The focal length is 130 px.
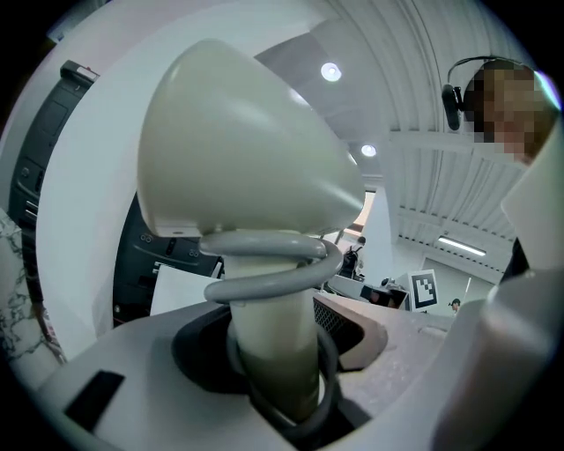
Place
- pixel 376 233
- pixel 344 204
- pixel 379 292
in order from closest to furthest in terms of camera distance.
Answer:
pixel 344 204
pixel 379 292
pixel 376 233

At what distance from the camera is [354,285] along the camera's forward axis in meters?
0.189

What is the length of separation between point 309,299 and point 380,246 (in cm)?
497.2

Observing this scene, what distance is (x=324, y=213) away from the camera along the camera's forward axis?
7.9 centimetres

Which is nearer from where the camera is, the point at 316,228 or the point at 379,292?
the point at 316,228

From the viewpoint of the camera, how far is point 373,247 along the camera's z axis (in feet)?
13.043

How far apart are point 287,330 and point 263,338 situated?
0.014 metres

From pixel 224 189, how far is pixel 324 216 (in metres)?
0.059

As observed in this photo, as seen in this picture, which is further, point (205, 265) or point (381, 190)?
point (381, 190)

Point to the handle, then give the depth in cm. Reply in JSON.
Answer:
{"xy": [269, 344], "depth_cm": 6.1}

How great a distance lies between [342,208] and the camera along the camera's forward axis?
8.4 cm

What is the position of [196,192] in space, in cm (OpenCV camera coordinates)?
(-3.5, -1.4, 4.9)

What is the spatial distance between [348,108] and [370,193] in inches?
133.41

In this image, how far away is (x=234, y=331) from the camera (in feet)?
0.218

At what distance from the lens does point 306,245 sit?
0.068 m

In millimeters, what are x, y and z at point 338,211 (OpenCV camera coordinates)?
(38, -9, 84)

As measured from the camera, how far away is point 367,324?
0.054 m

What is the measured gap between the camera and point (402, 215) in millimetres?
2503
